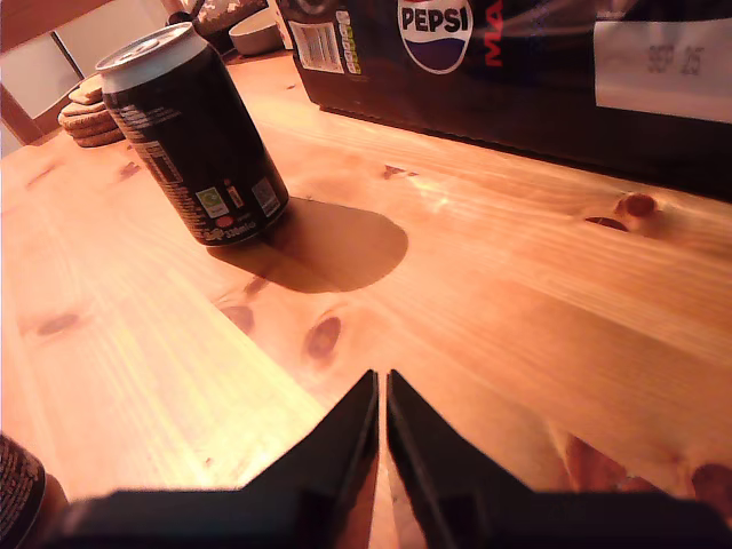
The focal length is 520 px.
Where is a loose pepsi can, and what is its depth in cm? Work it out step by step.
Position in the image: (195, 136)
Opposite edges: (146, 167), (247, 110)
Apparent size = √((247 - 146)² + (167 - 110)²) = 116 px
Actual size ≈ 6.3 cm
Distance = focal length × actual size / apparent size = 520 × 6.3 / 116 = 28.2 cm
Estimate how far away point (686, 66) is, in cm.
19.2
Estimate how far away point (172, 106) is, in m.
0.26
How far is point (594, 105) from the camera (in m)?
0.23
